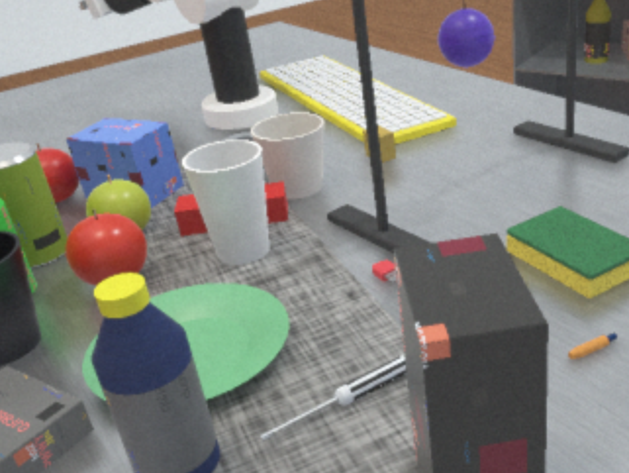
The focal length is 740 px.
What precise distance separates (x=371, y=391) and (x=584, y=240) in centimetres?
25.9

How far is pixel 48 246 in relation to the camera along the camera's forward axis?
827 millimetres

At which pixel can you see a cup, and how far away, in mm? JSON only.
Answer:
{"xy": [232, 197], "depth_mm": 729}

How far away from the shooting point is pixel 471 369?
355 mm

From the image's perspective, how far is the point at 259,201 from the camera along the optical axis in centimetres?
75.1

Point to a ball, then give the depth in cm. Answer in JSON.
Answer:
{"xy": [465, 38], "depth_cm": 72.9}

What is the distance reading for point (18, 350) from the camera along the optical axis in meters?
0.68

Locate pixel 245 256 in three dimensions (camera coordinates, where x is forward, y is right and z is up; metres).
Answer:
(0.769, -0.068, -0.020)

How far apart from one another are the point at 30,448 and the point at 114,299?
16.4cm

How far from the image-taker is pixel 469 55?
738mm

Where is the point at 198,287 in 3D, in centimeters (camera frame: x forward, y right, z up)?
(71.4, -10.7, -4.8)

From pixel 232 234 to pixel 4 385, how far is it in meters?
0.25

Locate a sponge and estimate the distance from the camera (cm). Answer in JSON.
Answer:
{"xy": [577, 250], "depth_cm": 65.5}

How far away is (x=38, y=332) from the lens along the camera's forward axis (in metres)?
0.70

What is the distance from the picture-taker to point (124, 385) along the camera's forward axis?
468mm

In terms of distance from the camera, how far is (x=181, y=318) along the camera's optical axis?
692 mm
